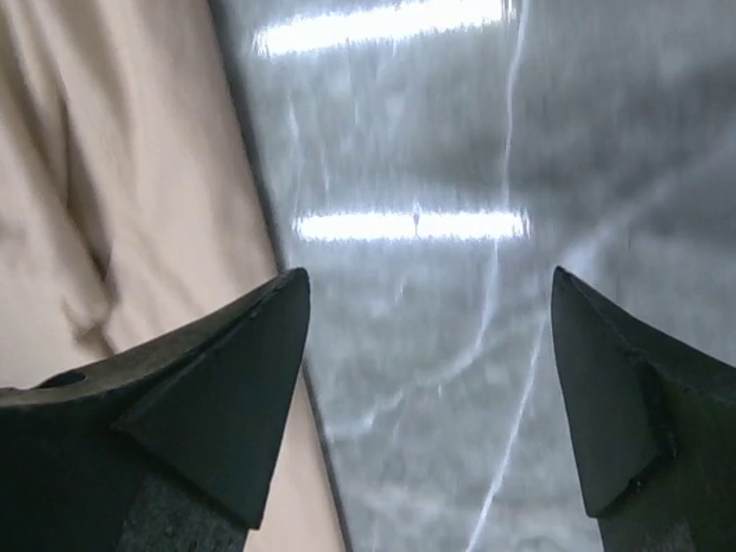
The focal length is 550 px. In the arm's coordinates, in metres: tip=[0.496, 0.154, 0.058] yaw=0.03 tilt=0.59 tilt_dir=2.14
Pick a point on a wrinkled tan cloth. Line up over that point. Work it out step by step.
Wrinkled tan cloth: pixel (127, 230)
Going straight down, the gripper lands at: (469, 230)
Error right in the image ≈ -0.152 m
Error up in the image ≈ -0.020 m
Image right, in the arm's axes = (cos(yaw), sin(yaw)) = (cos(0.03), sin(0.03)) = (1.000, 0.030)
Image up, in the arm's axes = (-sin(yaw), cos(yaw)) = (-0.030, 1.000)
Move = error right * image right + error up * image up = -0.152 * (1.000, 0.030) + (-0.020) * (-0.030, 1.000) = (-0.151, -0.025) m
New position = tip + move = (0.496, 0.154) + (-0.151, -0.025) = (0.345, 0.129) m
Length of the move = sqrt((-0.151)^2 + (-0.025)^2) = 0.153 m
Lined up to begin with (within 0.02 m)? 0.153 >= 0.02, so no
